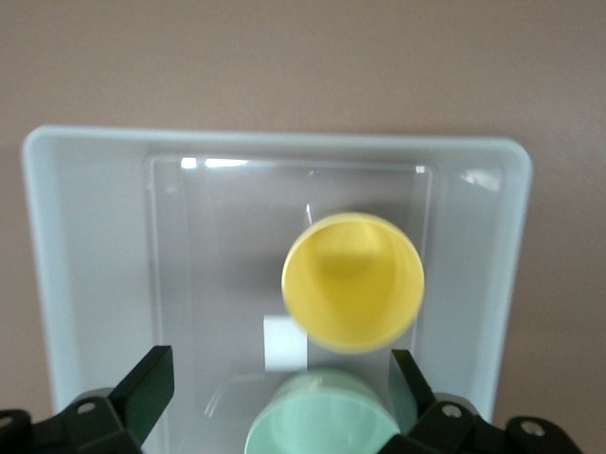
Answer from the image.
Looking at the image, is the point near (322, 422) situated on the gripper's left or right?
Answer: Right
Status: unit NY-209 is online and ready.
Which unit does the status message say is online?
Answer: The unit that is online is NY-209.
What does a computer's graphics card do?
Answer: It processes and produces the images that appear on the screen.
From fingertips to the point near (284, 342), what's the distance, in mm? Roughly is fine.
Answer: 147 mm
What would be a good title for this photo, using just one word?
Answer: Cups
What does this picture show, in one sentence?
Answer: A robot's black gripper reaches over a whitish plastic bin that holds a yellow cup and a mint green cup, on a plain tan surface.
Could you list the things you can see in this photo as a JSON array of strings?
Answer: ["yellow cup", "mint green cup", "whitish plastic bin", "black gripper fingers", "tan surface"]
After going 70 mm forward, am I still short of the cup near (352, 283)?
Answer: Yes
